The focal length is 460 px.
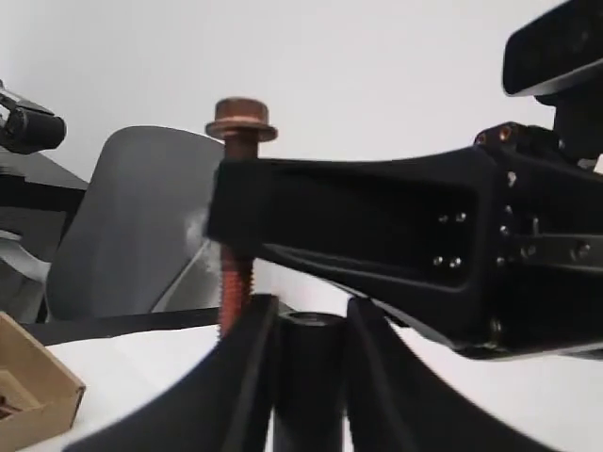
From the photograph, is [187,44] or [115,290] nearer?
[115,290]

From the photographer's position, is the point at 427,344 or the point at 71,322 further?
the point at 427,344

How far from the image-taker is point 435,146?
74.2cm

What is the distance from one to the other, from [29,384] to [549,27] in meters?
0.483

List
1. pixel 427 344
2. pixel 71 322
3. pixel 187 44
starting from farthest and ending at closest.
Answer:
pixel 187 44 > pixel 427 344 > pixel 71 322

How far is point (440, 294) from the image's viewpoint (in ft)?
0.364

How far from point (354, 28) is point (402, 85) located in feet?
0.478

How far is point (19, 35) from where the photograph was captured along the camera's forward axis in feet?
5.245

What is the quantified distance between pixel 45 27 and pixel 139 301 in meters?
1.068

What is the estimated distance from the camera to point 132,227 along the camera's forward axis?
3.326 feet

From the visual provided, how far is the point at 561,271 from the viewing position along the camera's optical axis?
11.0 cm

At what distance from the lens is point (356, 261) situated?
115mm

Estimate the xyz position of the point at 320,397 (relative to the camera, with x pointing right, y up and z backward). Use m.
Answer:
(0.004, -0.041, -0.100)

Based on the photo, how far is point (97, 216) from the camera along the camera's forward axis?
1.098 meters

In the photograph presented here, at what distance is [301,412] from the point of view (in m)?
0.100

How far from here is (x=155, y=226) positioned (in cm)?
97.3

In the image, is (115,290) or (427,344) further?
(115,290)

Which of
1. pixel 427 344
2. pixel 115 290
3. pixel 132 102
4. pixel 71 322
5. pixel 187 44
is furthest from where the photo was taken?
pixel 132 102

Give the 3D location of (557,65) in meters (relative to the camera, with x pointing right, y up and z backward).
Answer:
(0.086, 0.048, -0.159)

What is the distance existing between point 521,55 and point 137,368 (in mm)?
492

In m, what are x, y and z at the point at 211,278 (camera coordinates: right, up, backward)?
(-0.202, -0.161, -1.036)

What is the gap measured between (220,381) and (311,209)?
0.161ft

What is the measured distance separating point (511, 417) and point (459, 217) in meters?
0.650
